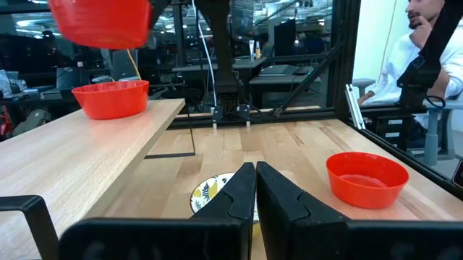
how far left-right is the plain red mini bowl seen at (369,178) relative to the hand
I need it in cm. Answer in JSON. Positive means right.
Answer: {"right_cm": 23.7}
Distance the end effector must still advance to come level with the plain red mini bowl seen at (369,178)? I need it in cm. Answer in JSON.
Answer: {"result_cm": 27.6}
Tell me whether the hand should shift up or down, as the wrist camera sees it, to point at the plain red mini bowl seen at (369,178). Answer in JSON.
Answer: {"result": "down"}
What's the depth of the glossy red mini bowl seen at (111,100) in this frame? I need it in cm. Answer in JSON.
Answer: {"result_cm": 36.3}
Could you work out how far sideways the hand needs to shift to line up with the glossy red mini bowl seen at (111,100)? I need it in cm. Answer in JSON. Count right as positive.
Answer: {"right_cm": -20.1}
